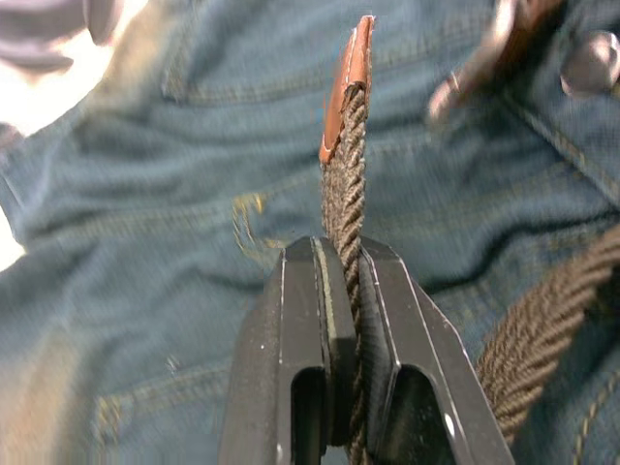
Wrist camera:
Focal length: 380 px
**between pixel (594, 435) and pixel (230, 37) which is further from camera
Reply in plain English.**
Pixel (230, 37) sits farther back.

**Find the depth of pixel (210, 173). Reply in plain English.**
Close to 20.1 cm.

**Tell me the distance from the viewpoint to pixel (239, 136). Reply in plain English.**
That's 20.7 cm.

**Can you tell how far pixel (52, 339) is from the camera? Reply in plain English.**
21.3 cm or so.

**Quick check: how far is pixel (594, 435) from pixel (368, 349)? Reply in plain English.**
6.4 cm

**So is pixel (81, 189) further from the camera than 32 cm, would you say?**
No.

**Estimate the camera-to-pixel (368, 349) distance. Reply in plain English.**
Roughly 6.4 cm.

